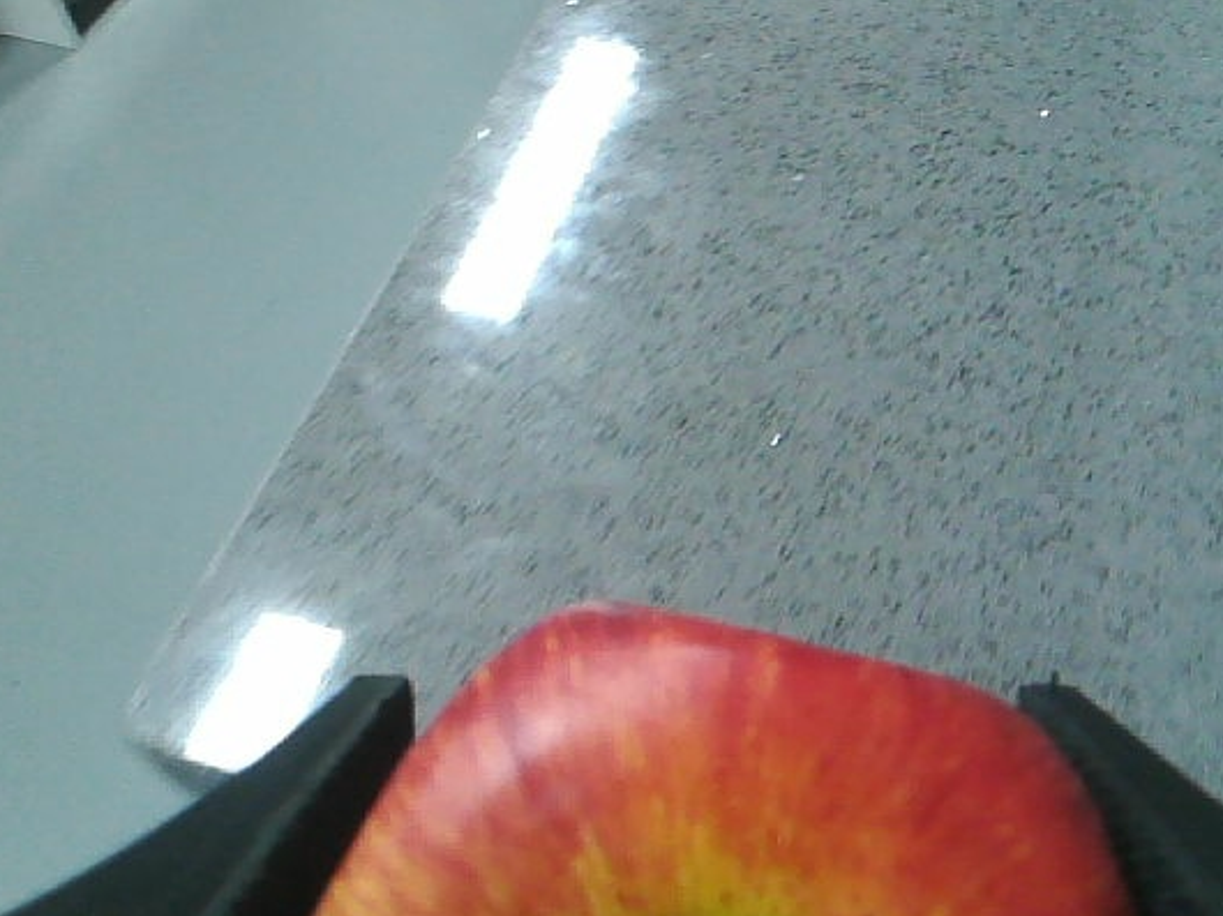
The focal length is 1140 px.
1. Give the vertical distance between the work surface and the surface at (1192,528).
0.0 cm
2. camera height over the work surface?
29.4 cm
